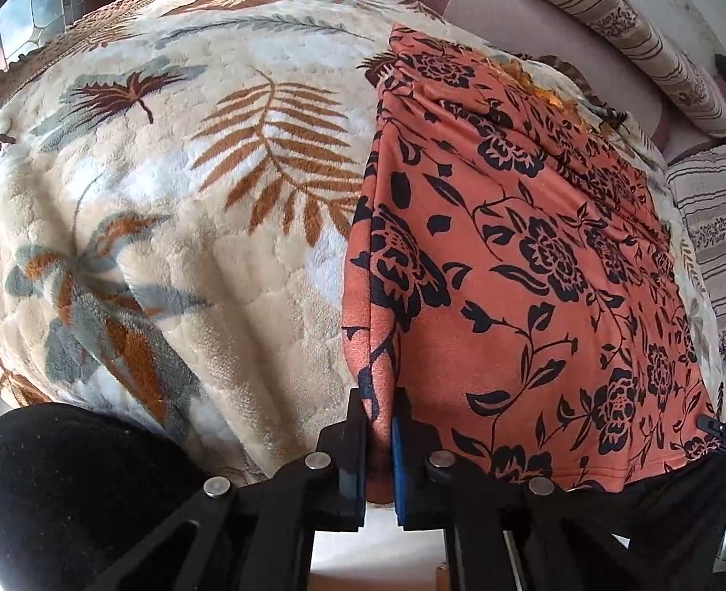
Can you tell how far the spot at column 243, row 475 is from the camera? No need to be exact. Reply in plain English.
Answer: The distance between the lens and the spot at column 243, row 475 is 130 mm.
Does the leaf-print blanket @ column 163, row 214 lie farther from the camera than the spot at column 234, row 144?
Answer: No
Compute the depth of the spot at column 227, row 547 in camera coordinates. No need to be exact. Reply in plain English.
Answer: The z-distance from the camera to the spot at column 227, row 547 is 46 mm.
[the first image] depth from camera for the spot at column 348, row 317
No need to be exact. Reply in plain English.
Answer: The distance between the lens and the spot at column 348, row 317 is 123 mm.
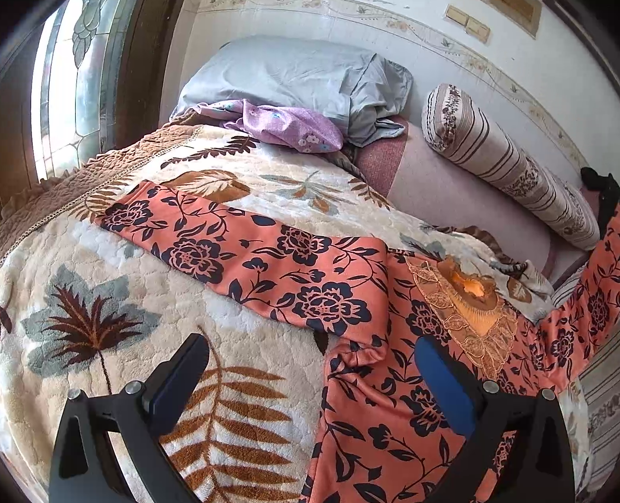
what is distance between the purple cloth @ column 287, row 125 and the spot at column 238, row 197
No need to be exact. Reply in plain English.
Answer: In the real scene, the purple cloth @ column 287, row 125 and the spot at column 238, row 197 are separated by 201 mm, point to point.
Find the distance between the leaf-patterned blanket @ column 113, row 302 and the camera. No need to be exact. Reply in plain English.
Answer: Relative to the camera, the leaf-patterned blanket @ column 113, row 302 sits at a depth of 162 mm.
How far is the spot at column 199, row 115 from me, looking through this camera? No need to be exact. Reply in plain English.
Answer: The picture puts the spot at column 199, row 115 at a depth of 475 mm.
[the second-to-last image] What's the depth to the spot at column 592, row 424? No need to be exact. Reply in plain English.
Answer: Measured from the camera, the spot at column 592, row 424 is 167 mm away.
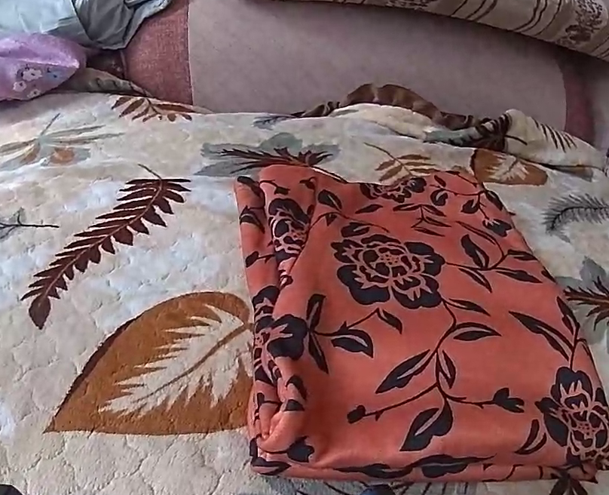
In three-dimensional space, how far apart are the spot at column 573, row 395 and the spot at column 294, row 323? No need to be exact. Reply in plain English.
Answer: The estimated distance from the spot at column 294, row 323 to the spot at column 573, row 395 is 177 mm.
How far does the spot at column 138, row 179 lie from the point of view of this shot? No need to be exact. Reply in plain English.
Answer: Measured from the camera, the spot at column 138, row 179 is 419 mm away.
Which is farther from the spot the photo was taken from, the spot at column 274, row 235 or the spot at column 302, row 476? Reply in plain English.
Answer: In terms of distance to the camera, between the spot at column 274, row 235 and the spot at column 302, row 476 the larger belongs to the spot at column 274, row 235.
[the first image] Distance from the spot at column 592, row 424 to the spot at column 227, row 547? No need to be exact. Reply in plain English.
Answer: Between the spot at column 227, row 547 and the spot at column 592, row 424, the distance is 224 mm.
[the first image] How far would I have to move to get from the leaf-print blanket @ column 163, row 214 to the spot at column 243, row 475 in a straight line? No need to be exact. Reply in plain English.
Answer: The leaf-print blanket @ column 163, row 214 and the spot at column 243, row 475 sit about 132 mm from each other.
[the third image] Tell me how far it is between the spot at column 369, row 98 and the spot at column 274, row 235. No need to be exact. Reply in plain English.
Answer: Straight-line distance, the spot at column 369, row 98 to the spot at column 274, row 235: 412 mm.
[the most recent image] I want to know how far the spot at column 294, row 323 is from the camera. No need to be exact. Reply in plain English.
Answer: The camera sees the spot at column 294, row 323 at a depth of 224 mm.
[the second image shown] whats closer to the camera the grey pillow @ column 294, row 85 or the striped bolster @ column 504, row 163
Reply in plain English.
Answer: Between the grey pillow @ column 294, row 85 and the striped bolster @ column 504, row 163, the one that comes first in depth is the striped bolster.
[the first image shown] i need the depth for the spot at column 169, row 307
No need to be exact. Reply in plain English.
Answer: The estimated depth of the spot at column 169, row 307 from the camera is 116 mm.
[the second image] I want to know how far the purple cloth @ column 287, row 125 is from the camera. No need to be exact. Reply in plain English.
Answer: The purple cloth @ column 287, row 125 is at a depth of 432 mm.
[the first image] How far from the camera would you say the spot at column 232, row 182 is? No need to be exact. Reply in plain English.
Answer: From the lens, the spot at column 232, row 182 is about 152 mm away.
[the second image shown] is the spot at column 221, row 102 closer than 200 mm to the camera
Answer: No
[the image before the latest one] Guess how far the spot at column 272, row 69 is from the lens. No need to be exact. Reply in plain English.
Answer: The camera is separated from the spot at column 272, row 69 by 508 mm.
